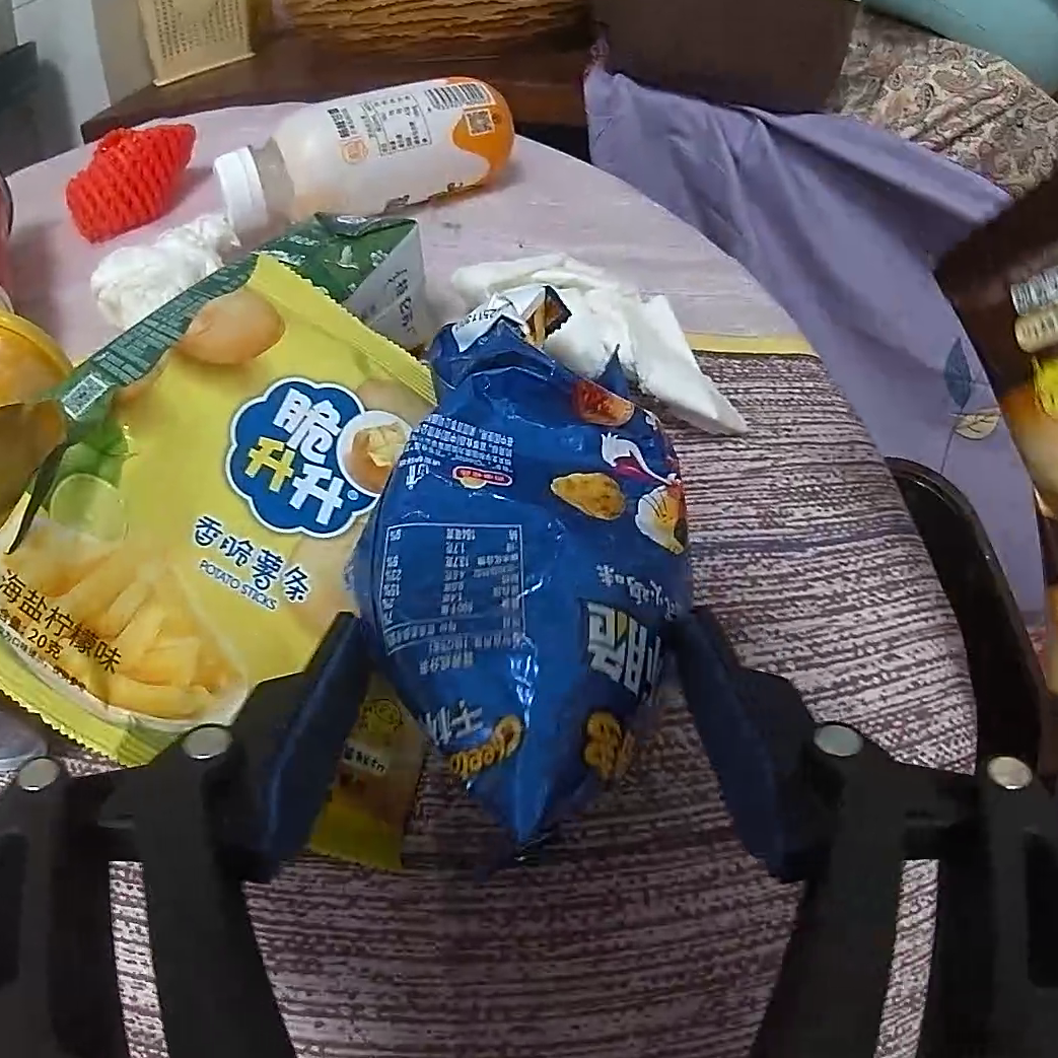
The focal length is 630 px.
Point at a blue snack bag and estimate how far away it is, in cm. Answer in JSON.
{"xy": [523, 552], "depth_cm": 10.4}
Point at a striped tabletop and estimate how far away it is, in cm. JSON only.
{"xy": [625, 947], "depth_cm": 9.8}
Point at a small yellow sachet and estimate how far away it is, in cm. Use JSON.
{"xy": [361, 765], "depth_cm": 11.4}
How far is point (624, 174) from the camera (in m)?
0.484
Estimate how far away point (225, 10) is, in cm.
54.9
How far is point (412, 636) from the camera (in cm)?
9.9
